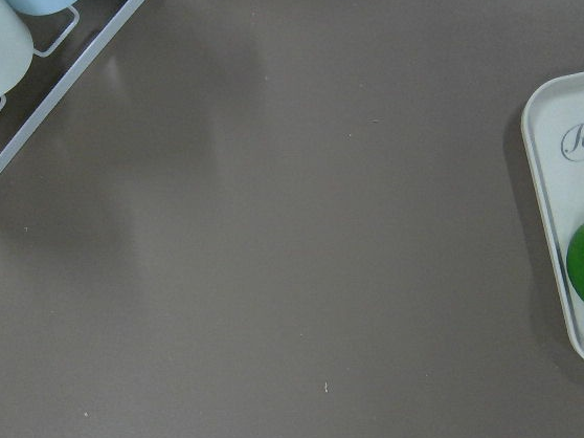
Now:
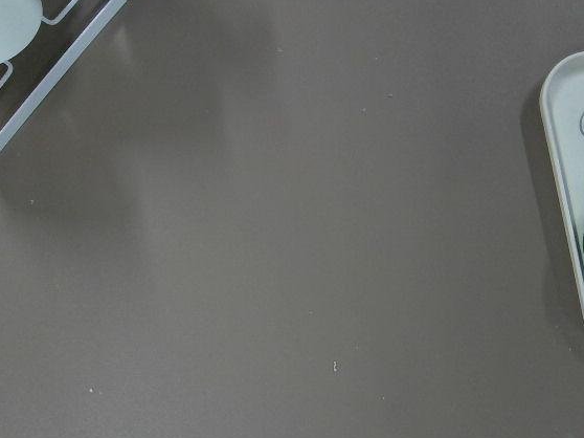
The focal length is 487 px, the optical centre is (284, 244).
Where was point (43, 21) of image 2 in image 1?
[35, 54]
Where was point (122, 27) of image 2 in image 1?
[113, 58]
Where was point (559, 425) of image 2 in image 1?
out of view
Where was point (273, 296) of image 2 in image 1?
[264, 318]
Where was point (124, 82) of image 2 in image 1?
[115, 111]
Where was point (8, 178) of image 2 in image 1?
[3, 207]
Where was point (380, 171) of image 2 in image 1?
[367, 195]
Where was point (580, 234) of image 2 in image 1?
[563, 253]
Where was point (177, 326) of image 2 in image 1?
[170, 350]
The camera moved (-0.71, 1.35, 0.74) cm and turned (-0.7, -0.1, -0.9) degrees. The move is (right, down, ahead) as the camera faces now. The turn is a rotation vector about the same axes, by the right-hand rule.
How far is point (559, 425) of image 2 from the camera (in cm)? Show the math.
Same point in image 1: out of view, so can't triangulate
Estimated depth ≈ 35.9 cm
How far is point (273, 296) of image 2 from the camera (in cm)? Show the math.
Same point in image 1: (264, 318)
Lens distortion: small
With the camera's turn undone = (264, 318) rotated by (0.7, 0.1, 0.9) degrees = (264, 312)
Parallax in y = 312 − 296 = 16 px
Pixels from centre = 312 − 244 = 68 px
Depth = (focal length × move down − pixels from centre × move ahead) ÷ parallax = (487 × 1.35 − 68 × 0.74) ÷ 16 = (657.45 − 50.32) ÷ 16 = 607.13 ÷ 16 = 37.9 cm
